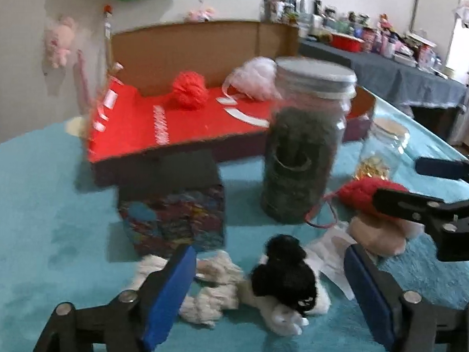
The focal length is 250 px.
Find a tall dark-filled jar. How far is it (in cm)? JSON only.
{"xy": [308, 126], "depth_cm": 15.5}
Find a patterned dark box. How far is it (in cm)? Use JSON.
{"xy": [171, 198], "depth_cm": 13.6}
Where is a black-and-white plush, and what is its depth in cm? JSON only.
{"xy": [285, 278], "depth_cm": 11.8}
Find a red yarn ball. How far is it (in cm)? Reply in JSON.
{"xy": [189, 86], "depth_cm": 34.5}
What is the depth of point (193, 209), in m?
0.15
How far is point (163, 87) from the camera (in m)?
0.41
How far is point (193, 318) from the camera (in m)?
0.13
